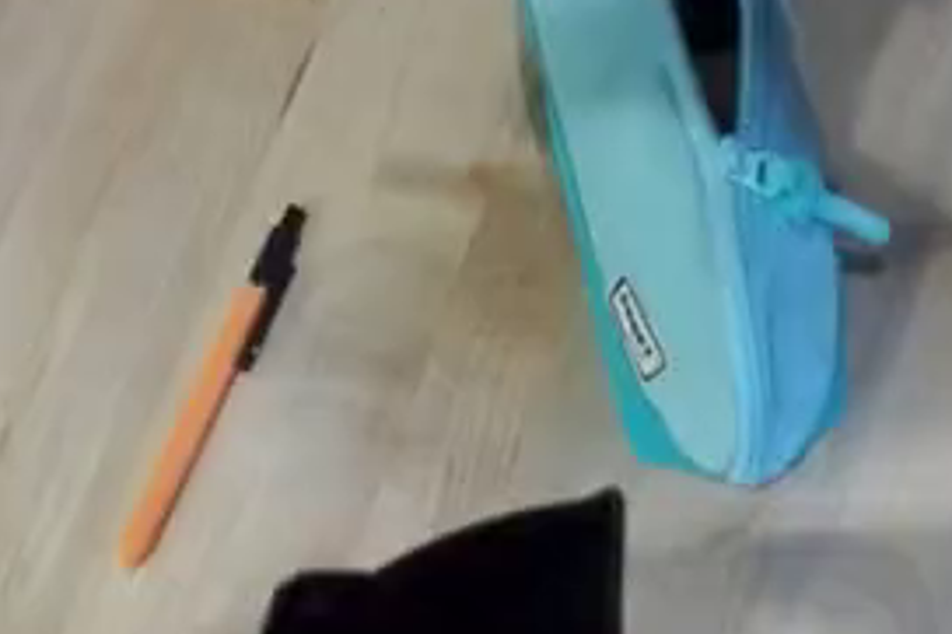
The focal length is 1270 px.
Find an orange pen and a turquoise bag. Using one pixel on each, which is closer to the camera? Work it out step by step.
Orange pen: pixel (208, 390), depth ≈ 47.0 cm
Turquoise bag: pixel (673, 204), depth ≈ 38.2 cm
Comparison: 38.2 < 47.0
Answer: turquoise bag
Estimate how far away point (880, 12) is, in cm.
46.6
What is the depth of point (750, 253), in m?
0.366
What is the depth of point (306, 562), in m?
0.459
